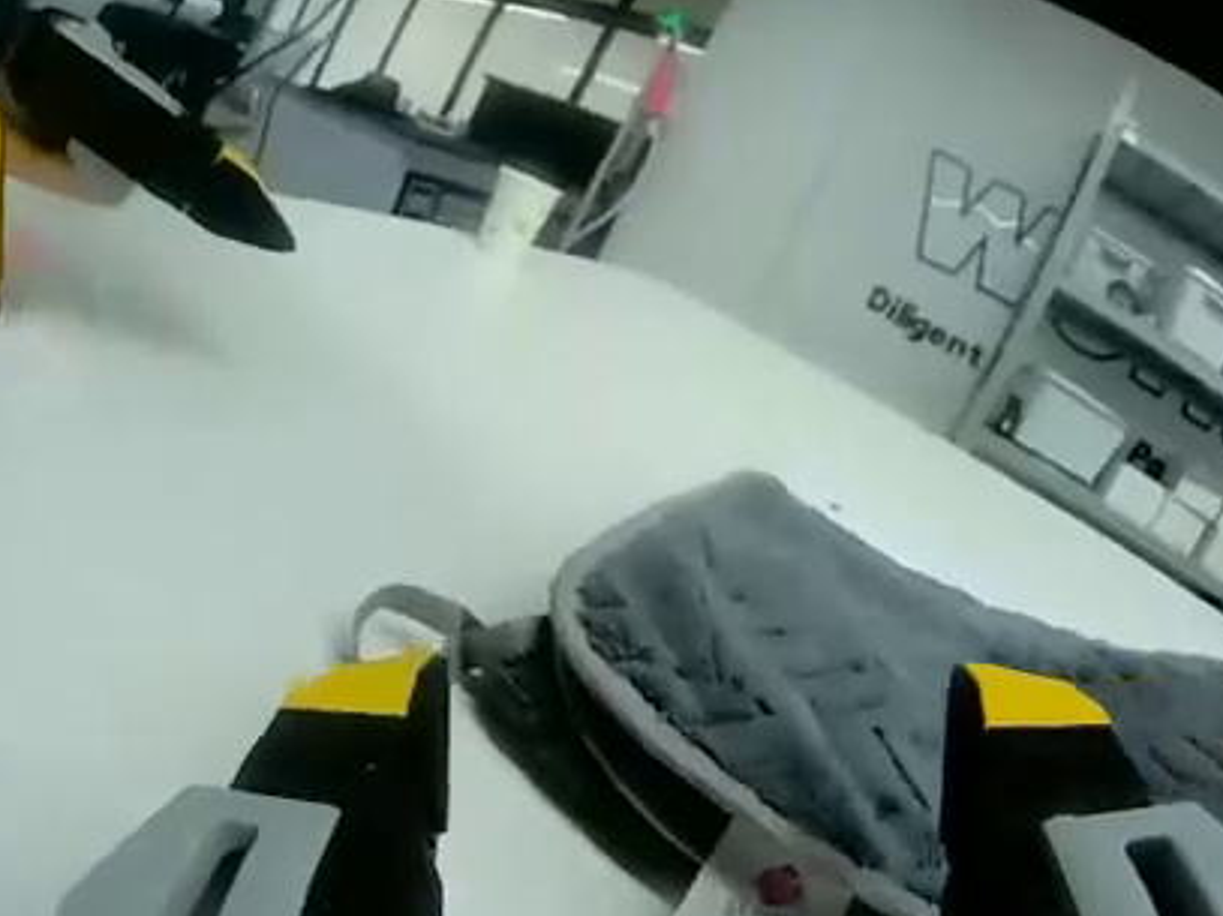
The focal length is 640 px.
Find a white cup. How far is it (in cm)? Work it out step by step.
Pixel: (518, 202)
Edge pixels: (503, 248), (531, 178)
Span in pixels = √((531 - 503)² + (248 - 178)²) = 75 px
True span ≈ 7.8 cm
Distance = focal length × true span / span in pixels = 640 × 7.8 / 75 = 66.6 cm
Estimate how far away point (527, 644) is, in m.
0.132
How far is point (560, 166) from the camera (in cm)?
342.5
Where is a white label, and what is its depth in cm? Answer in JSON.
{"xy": [785, 908], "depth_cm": 9.2}
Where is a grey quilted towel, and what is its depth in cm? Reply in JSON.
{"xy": [794, 653], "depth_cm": 15.6}
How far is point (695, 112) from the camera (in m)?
2.658
